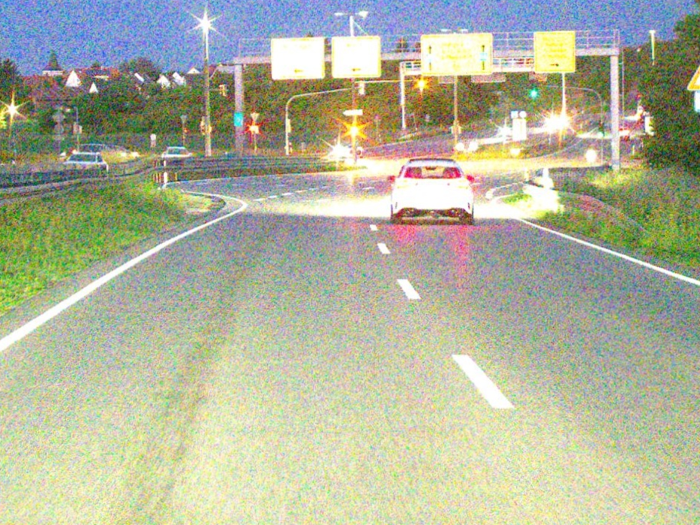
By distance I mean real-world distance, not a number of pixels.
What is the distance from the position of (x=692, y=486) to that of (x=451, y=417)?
3024mm

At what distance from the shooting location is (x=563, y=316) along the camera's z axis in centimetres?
2454

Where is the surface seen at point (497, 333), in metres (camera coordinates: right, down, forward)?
(1.26, 0.60, 22.00)

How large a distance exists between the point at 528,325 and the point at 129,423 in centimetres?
949

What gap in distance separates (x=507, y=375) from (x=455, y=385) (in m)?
0.75

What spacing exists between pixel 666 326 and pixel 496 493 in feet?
38.4

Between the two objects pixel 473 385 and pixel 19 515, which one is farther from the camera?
pixel 473 385

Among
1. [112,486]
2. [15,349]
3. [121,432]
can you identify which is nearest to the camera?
[112,486]

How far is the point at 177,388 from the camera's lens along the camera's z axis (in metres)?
16.7

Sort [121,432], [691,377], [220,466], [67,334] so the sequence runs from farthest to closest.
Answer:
[67,334] → [691,377] → [121,432] → [220,466]

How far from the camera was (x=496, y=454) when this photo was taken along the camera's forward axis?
13.3m

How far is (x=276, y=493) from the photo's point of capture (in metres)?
11.6

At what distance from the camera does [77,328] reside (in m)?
22.2

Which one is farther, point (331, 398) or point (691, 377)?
point (691, 377)

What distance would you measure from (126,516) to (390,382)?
268 inches

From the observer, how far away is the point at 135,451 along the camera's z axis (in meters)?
13.2

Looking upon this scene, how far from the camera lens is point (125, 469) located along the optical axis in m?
12.5

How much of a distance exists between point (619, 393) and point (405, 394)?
140cm

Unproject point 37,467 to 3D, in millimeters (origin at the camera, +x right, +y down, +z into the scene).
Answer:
(-1514, 988, 12436)

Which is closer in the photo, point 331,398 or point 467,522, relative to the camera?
point 467,522

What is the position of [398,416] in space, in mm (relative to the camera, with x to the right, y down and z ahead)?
(282, 895, 15038)

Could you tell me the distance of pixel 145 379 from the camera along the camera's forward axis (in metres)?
17.3

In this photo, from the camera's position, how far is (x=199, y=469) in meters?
12.5
